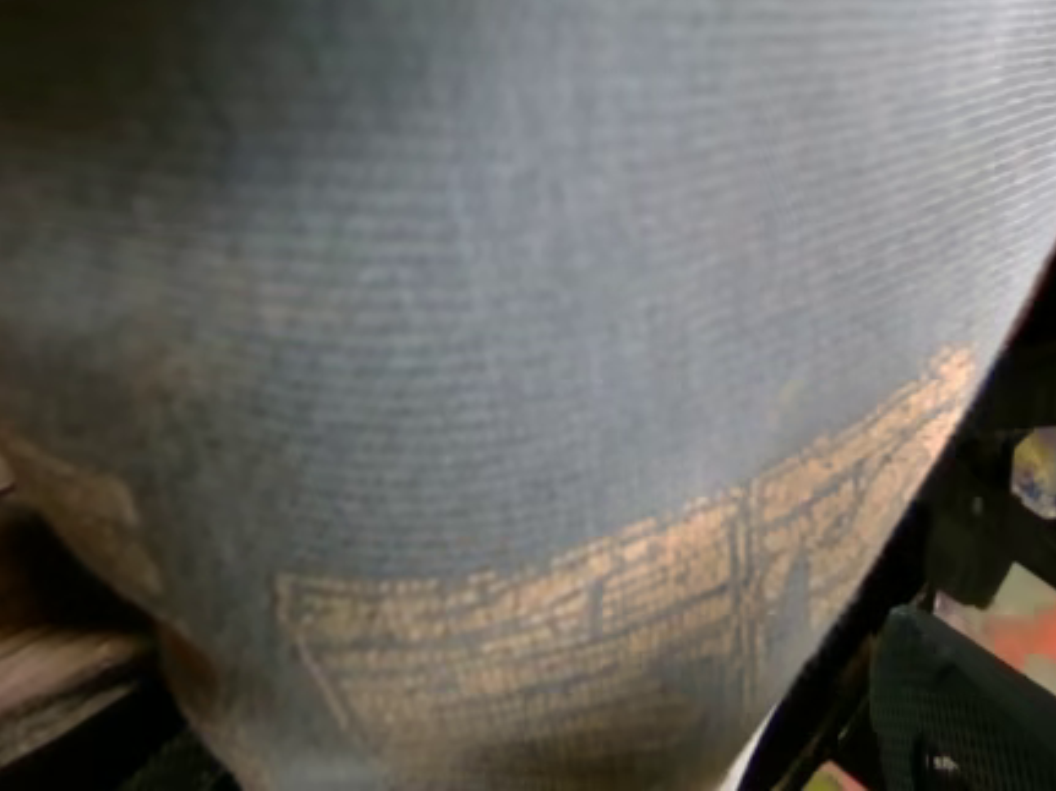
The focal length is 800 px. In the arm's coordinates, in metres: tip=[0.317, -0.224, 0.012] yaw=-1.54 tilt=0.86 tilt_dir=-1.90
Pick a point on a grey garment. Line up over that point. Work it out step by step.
Grey garment: at (432, 224)
Where the gripper would land: (598, 633)
Gap right in the image ~ -0.007 m
Gap up in the image ~ 0.056 m
Image right, in the arm's axes = (cos(yaw), sin(yaw)) = (cos(-1.54), sin(-1.54)) = (0.031, -1.000)
Image up, in the arm's axes = (-sin(yaw), cos(yaw)) = (1.000, 0.031)
Move = gap right * image right + gap up * image up = -0.007 * (0.031, -1.000) + 0.056 * (1.000, 0.031) = (0.056, 0.009) m
Target = tip + move = (0.317, -0.224) + (0.056, 0.009) = (0.373, -0.215) m
Length of the move = sqrt(0.056**2 + 0.009**2) = 0.057 m
Lined up before moving (within 0.02 m)? 0.057 >= 0.02, so no
